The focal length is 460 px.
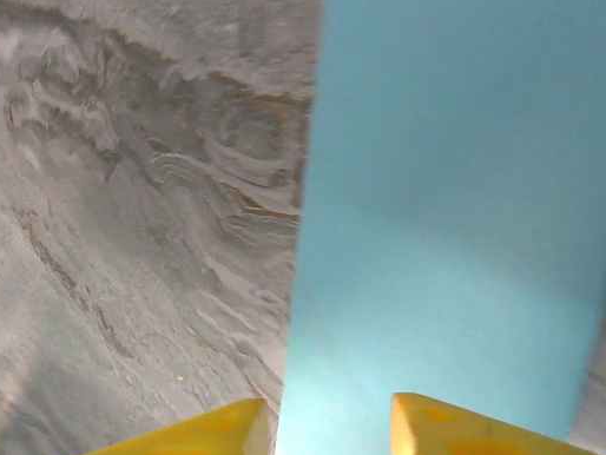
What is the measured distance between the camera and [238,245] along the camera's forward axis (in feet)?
0.612

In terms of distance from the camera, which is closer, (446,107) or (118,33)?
(446,107)

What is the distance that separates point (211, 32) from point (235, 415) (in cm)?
15.0

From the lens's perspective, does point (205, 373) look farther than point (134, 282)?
No

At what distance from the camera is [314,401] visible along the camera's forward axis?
0.174 meters

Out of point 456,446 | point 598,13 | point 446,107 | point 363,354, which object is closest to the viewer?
point 456,446

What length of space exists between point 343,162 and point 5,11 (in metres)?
0.226

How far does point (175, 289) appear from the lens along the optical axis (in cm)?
21.1

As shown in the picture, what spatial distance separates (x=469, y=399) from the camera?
0.141 m

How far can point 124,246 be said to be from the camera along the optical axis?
227mm

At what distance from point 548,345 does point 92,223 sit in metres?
0.213

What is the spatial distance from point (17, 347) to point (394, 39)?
29.9 centimetres

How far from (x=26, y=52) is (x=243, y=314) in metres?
0.190

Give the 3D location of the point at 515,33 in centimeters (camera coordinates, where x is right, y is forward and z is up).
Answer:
(5.8, 12.3, 5.3)

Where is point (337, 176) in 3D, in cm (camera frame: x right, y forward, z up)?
(1.2, 15.8, 1.7)

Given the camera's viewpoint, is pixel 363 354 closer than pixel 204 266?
Yes

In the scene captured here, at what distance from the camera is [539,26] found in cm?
12.0

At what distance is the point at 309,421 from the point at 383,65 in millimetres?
132

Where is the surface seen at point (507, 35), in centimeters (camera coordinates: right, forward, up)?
(5.6, 12.4, 5.2)

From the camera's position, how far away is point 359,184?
15.4 cm

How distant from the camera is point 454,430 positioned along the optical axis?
7.2cm

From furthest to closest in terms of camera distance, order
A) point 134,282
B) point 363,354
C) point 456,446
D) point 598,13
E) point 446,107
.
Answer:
point 134,282 > point 363,354 > point 446,107 > point 598,13 > point 456,446

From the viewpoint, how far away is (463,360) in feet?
0.460
